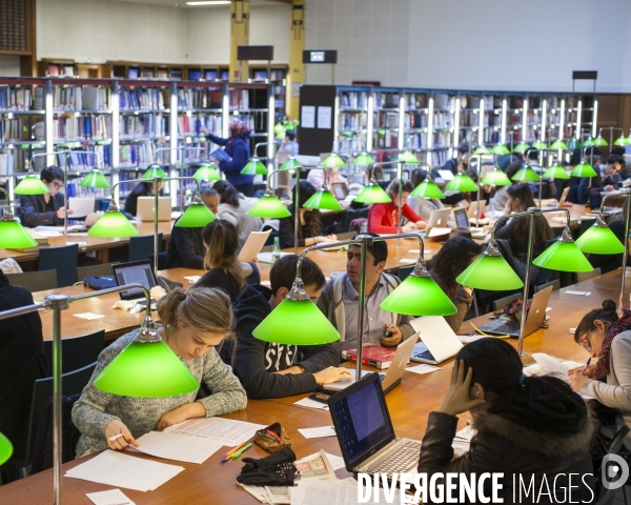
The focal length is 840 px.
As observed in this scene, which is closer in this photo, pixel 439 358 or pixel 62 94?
pixel 439 358

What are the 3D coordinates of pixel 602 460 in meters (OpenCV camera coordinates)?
(1.12, 0.81, 3.30)

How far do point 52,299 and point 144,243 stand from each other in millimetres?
5066

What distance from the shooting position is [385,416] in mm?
2953

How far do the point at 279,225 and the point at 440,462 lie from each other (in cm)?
529

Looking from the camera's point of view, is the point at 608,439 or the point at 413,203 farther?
the point at 413,203

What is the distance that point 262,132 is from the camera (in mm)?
12820

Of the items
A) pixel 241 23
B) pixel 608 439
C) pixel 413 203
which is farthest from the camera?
pixel 241 23

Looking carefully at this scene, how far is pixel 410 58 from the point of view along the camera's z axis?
50.9 feet

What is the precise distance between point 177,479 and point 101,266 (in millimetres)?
3175

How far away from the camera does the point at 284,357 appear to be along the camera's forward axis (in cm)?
383

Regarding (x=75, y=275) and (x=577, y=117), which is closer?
(x=75, y=275)

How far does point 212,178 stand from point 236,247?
13.9 ft

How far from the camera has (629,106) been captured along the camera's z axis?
55.2 ft

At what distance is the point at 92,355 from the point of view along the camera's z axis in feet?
13.1

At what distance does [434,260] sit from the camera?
15.7 feet

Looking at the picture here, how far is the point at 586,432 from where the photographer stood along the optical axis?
94.8 inches

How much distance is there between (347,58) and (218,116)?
4.90 metres

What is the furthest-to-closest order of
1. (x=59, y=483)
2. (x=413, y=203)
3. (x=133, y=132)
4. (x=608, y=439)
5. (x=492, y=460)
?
(x=133, y=132) > (x=413, y=203) > (x=608, y=439) > (x=492, y=460) > (x=59, y=483)

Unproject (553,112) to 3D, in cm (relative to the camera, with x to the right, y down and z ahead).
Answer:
(483, -285, 1708)

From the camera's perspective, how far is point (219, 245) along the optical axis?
4.63 meters

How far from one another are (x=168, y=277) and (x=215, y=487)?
333cm

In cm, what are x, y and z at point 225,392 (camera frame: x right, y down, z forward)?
(-35, 54, 323)
